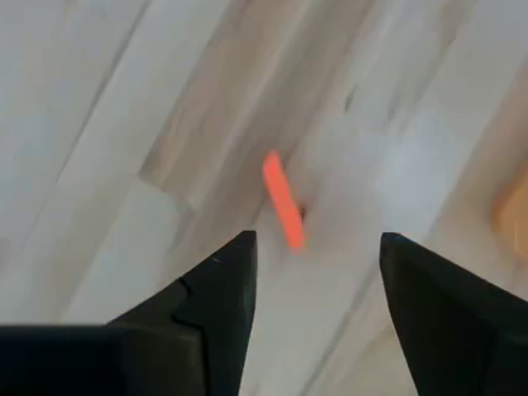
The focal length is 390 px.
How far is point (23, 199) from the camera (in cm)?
24.2
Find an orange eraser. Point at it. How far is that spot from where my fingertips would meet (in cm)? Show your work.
Where the fingertips would meet: at (320, 247), depth ≈ 10.9 cm
Orange eraser: at (278, 185), depth ≈ 23.8 cm
Forward = object depth - fingertip depth = 23.8 - 10.9 = 12.9 cm
Right of the fingertips ≈ -1.3 cm
Down from the fingertips ≈ -1.6 cm
Distance = sqrt(forward^2 + right^2 + down^2) = sqrt(12.9^2 + (-1.3)^2 + (-1.6)^2) = 13.1 cm
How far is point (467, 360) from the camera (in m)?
0.065
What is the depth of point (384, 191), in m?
0.237
